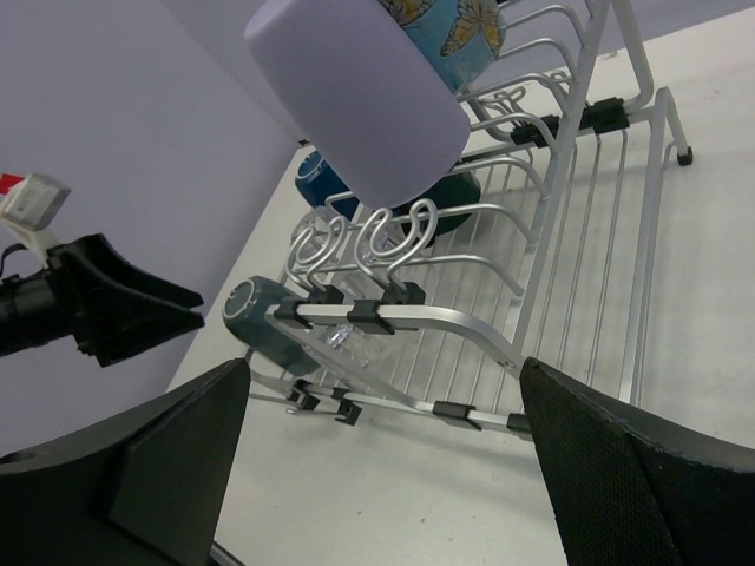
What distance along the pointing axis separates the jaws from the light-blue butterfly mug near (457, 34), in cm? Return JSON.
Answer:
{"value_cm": 18.6}
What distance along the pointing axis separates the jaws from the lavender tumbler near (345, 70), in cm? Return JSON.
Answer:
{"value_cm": 12.0}
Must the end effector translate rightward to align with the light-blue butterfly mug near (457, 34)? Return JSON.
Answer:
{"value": true}
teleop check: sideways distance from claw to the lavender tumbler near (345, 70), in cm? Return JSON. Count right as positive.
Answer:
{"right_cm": -1.7}
